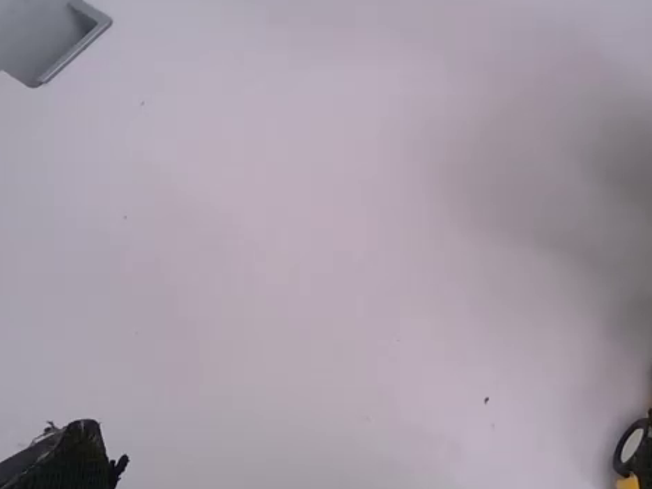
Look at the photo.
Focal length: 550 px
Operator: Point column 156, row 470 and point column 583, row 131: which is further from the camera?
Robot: point column 583, row 131
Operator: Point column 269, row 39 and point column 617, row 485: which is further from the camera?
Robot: point column 269, row 39
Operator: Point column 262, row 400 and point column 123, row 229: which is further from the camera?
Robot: point column 123, row 229
